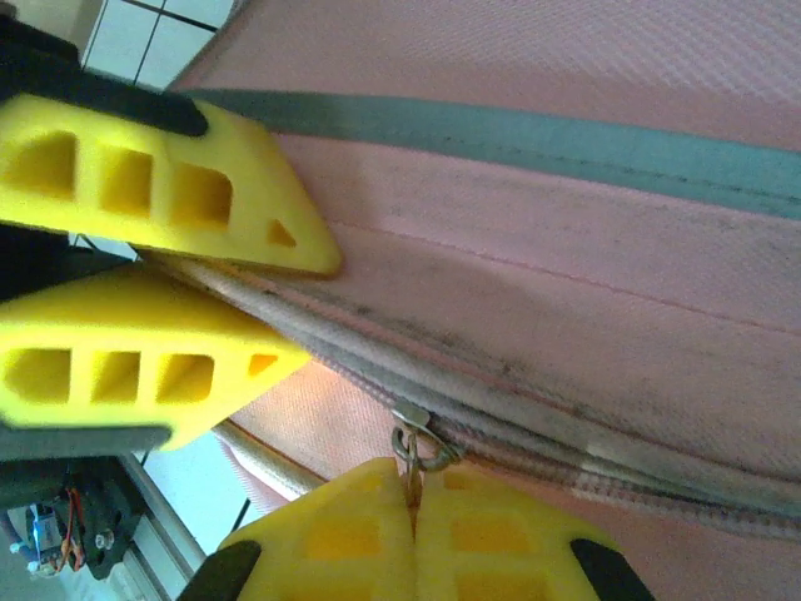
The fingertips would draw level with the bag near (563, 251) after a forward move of 0.024 m.
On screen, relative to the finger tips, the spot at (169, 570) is lower.
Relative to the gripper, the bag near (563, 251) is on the right.
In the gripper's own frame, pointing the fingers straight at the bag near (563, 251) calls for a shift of 0.030 m right and 0.038 m up.
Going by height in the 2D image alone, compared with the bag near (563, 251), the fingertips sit lower.
